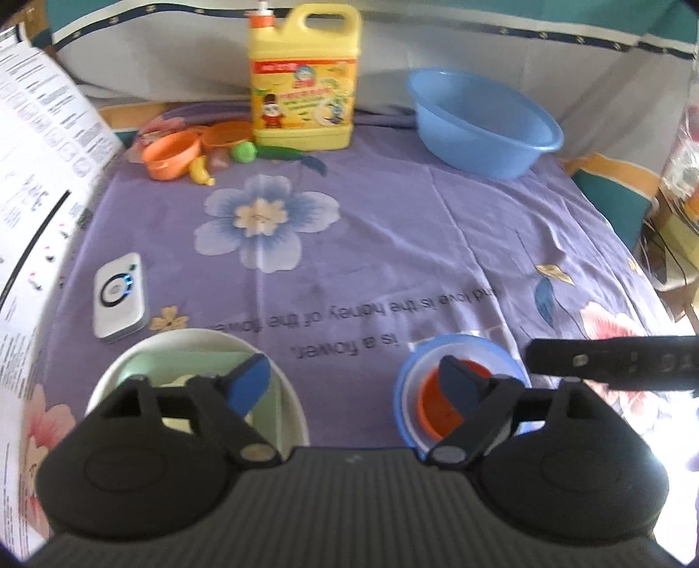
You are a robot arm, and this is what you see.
what is distance of the spot at x=458, y=222 to the camera
Answer in cm. Tell me briefly.
It's about 38.4 cm away.
In this picture, how far from the camera is the spot at x=327, y=40 (cm)? Tell me briefly.
The camera is 33.4 cm from the spot at x=327, y=40.
The spot at x=488, y=101 is how far from the camera (cm)? Tell me briefly.
51.7 cm from the camera.
how far is it the spot at x=488, y=101 to the spot at x=458, y=222
Answer in cm. Tell me briefly.
~33.1 cm
How far into the scene is the spot at x=454, y=328, counting from the camera (cm)? Tell me briefly.
Looks like 28.2 cm.
From this vantage point, how far off is the spot at x=210, y=147 (cm)? Tell me briefly.
Approximately 42.8 cm.
Which sits in front relative to the camera, the spot at x=447, y=450 or the spot at x=418, y=381? Tell me briefly.
The spot at x=447, y=450 is nearer the lens.
dist the spot at x=418, y=381 to the spot at x=327, y=40 (cm)? Tell me briefly.
Somewhere around 40.3 cm.
